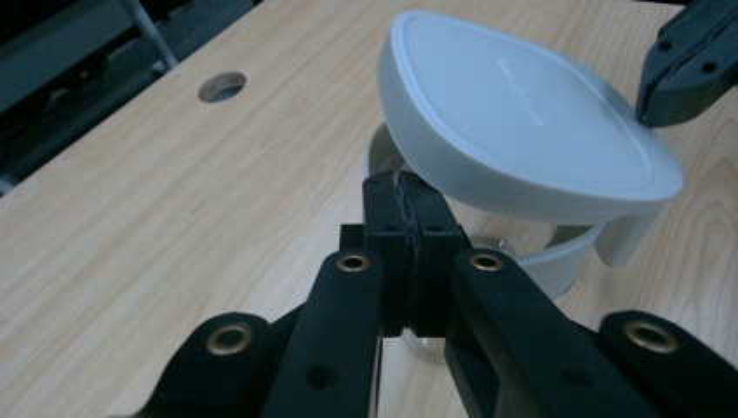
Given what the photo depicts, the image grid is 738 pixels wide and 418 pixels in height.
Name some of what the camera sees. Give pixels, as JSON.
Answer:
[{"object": "lid", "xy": [523, 131]}]

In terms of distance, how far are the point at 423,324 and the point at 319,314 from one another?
33mm

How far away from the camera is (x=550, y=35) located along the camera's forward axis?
1.108ft

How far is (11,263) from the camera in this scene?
28.2 centimetres

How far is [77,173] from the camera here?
333mm

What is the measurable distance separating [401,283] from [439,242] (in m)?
0.013

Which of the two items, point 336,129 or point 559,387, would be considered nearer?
point 559,387

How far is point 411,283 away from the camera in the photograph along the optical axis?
8.8 centimetres

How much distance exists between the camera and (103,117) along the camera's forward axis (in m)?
1.598

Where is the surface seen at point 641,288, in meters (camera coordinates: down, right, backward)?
(0.041, 0.143, -0.196)

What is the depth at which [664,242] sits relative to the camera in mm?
209

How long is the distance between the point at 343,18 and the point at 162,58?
1.491 m

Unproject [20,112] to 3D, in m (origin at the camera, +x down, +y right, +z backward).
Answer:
(-0.420, -1.512, -1.625)

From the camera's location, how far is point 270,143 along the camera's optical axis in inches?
12.36

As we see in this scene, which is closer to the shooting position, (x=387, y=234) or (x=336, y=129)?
(x=387, y=234)

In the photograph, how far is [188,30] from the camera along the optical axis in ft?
6.296

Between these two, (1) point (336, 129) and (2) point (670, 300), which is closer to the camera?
(2) point (670, 300)

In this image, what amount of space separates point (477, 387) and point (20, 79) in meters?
1.845
